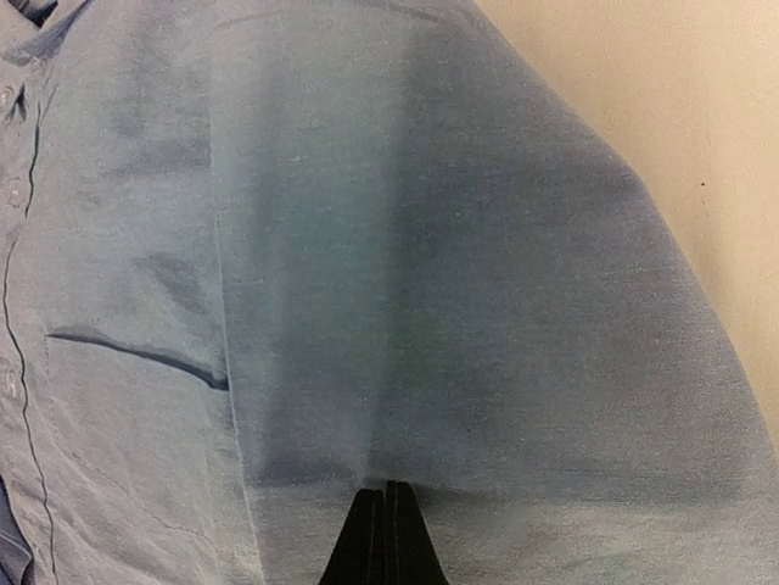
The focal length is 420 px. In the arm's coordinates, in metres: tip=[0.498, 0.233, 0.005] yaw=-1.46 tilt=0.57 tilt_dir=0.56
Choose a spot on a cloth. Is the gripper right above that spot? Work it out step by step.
Cloth: at (318, 243)
Going straight down, the gripper lands at: (380, 503)
Offset right in the image ≈ -0.012 m
Offset up in the image ≈ 0.064 m
Image right, in the arm's axes = (cos(yaw), sin(yaw)) = (cos(-1.46), sin(-1.46)) = (0.111, -0.994)
Image up, in the arm's axes = (-sin(yaw), cos(yaw)) = (0.994, 0.111)
Move = offset right × image right + offset up × image up = -0.012 × (0.111, -0.994) + 0.064 × (0.994, 0.111) = (0.062, 0.019) m
Target = tip + move = (0.498, 0.233) + (0.062, 0.019) = (0.560, 0.252) m
Length of the move = √(0.062² + 0.019²) = 0.065 m
Lined up (within 0.02 m)? 0.065 ≥ 0.02, so no
